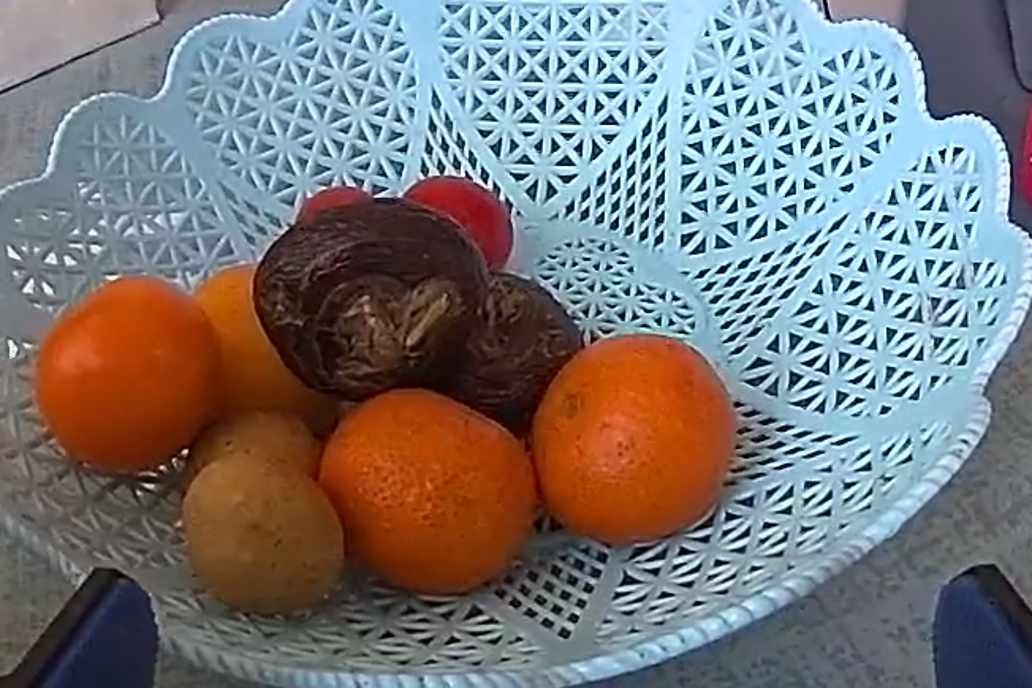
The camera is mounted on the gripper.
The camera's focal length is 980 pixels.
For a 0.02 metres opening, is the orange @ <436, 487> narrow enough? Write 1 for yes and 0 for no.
0
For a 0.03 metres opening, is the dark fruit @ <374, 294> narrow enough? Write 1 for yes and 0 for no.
0
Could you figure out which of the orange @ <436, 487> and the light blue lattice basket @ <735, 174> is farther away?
The light blue lattice basket is deeper.
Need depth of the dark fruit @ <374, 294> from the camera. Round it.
About 17 centimetres.
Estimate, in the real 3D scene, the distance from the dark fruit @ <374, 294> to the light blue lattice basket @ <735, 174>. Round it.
I'd say 11 centimetres.
